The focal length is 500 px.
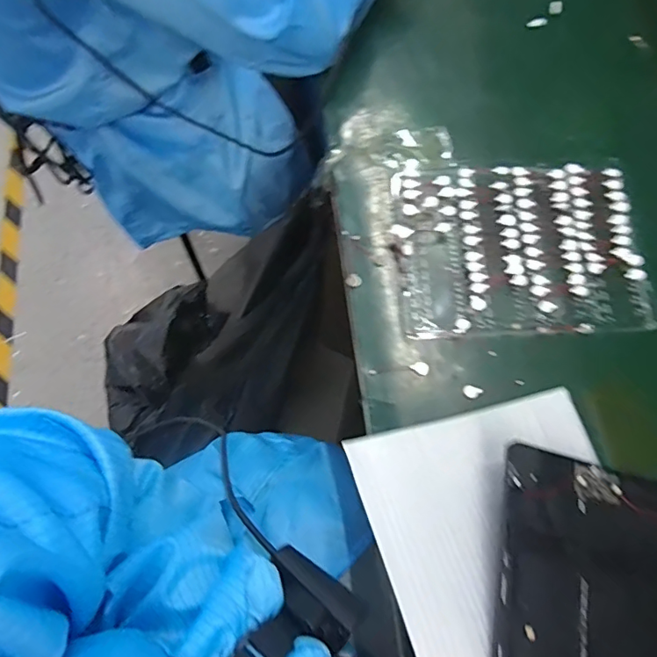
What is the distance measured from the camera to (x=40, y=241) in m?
1.249

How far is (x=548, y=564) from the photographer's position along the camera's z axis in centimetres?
31.9

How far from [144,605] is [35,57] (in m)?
0.577

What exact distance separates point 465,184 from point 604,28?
25.7 centimetres

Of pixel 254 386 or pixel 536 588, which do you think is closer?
pixel 536 588

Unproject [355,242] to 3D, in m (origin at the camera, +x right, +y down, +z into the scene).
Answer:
(0.024, -0.077, 0.449)

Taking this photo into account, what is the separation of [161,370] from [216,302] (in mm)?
223

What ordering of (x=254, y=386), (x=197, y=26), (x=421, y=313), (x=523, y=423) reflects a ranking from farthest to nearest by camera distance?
(x=254, y=386) → (x=197, y=26) → (x=421, y=313) → (x=523, y=423)

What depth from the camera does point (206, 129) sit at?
0.655m

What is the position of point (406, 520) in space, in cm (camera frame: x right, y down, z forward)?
(5.2, 12.7, 32.3)

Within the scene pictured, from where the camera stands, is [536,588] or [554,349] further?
[554,349]

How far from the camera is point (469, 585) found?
0.997 feet

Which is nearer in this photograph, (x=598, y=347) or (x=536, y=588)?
(x=536, y=588)

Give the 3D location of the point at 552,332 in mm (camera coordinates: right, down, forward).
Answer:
(189, 4, 413)

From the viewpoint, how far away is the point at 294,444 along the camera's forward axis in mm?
565

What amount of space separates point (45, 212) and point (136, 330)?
539mm

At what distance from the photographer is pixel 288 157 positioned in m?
0.707

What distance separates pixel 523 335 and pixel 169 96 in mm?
519

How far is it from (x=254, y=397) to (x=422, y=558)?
45.7 centimetres

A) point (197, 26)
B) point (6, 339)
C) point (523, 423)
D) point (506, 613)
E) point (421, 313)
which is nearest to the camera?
point (506, 613)

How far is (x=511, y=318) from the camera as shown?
1.368ft

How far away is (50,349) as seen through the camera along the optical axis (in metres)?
1.171

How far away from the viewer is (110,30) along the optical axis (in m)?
0.535
